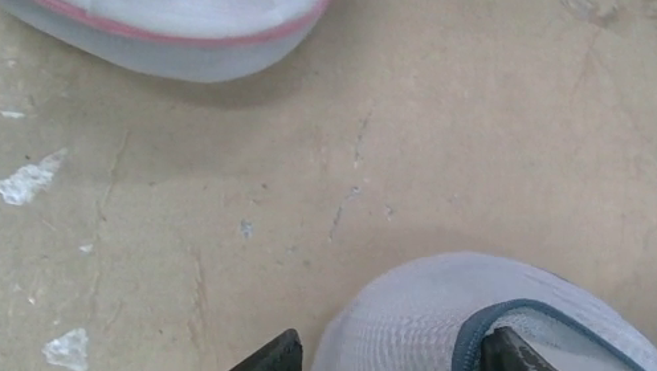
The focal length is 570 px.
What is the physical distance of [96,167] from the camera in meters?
0.259

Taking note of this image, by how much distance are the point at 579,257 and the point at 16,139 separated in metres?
0.281

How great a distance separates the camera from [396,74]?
0.990ft

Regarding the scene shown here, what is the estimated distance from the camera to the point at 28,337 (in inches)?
9.52

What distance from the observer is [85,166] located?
10.17 inches

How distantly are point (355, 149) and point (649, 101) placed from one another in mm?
204

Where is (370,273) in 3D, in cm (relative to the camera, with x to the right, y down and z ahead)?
(2.1, 4.4, 27.9)

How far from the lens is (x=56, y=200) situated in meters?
0.254

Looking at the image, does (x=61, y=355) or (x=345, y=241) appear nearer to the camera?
(x=61, y=355)

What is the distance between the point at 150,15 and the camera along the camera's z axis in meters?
0.186

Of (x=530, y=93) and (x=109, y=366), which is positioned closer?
(x=109, y=366)

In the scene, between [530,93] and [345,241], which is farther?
[530,93]

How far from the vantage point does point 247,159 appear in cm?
27.5

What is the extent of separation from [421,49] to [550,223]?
120 mm

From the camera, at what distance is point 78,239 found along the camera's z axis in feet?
0.829

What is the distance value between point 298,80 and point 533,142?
0.444 feet

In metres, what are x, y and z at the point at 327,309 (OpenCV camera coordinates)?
(0.000, 0.059, 0.271)

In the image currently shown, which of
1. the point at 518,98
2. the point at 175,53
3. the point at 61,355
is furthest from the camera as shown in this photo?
the point at 518,98

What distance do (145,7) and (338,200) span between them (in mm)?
129

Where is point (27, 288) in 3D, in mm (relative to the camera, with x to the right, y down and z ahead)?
(-117, 42, 245)

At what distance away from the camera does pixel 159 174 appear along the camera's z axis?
0.265 meters

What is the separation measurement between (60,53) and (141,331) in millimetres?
121

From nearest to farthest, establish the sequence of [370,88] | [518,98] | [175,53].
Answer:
1. [175,53]
2. [370,88]
3. [518,98]
